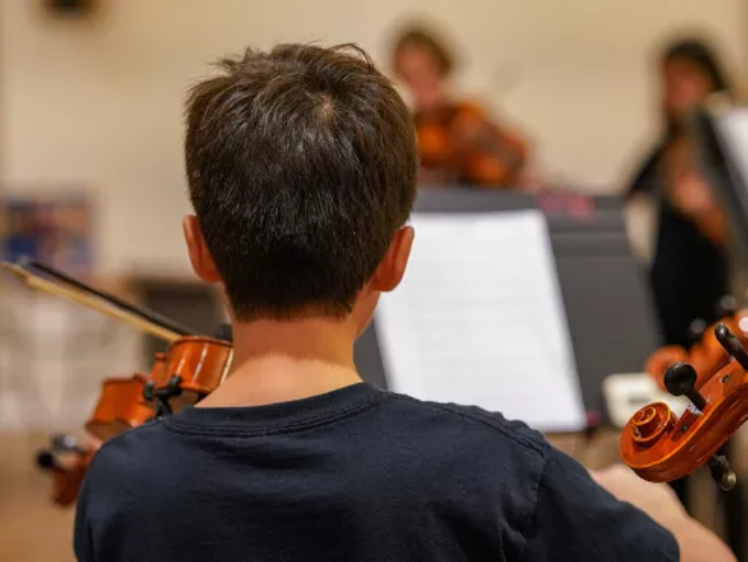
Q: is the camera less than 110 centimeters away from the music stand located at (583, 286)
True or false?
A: false
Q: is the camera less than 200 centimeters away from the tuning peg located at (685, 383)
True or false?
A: true
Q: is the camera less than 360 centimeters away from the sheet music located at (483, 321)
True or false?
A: true
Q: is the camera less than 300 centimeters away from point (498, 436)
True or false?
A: true
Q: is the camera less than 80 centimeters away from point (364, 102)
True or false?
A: false
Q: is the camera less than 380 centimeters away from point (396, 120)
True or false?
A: true
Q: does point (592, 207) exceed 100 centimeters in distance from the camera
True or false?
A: true
